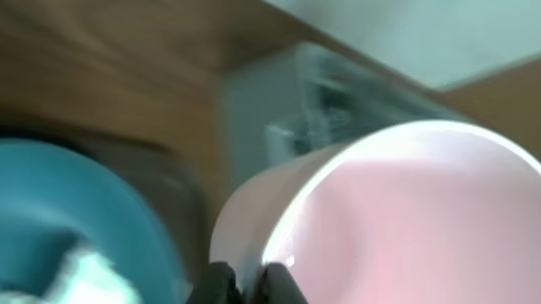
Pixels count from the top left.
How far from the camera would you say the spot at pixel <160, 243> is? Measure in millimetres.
The depth is 329 millimetres.
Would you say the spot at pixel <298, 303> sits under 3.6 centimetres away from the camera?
No.
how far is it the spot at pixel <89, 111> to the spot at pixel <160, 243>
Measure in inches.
Somewhere around 4.5 inches.
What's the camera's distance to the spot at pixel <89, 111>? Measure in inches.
Approximately 14.6 inches.
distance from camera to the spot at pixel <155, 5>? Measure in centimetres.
Depth: 45.8 centimetres.
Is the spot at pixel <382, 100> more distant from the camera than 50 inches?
No.
